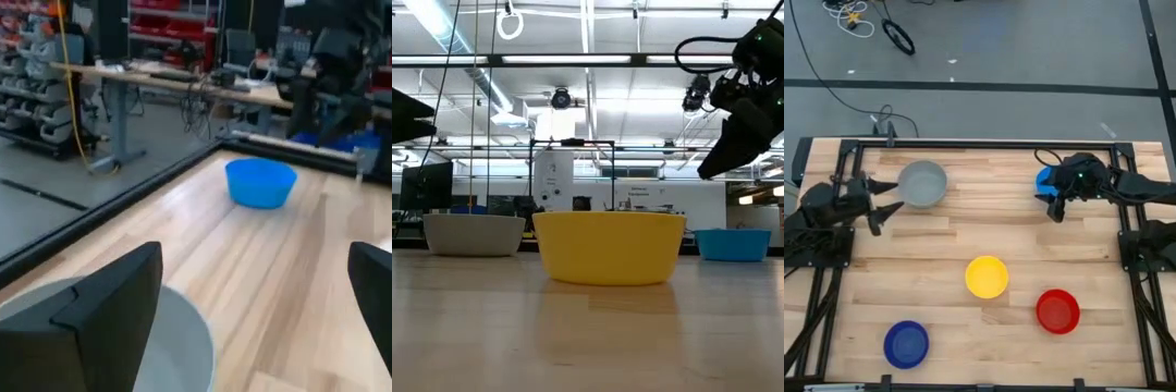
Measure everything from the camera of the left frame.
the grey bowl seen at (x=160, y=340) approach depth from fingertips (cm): 13.3
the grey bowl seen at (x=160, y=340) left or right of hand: left
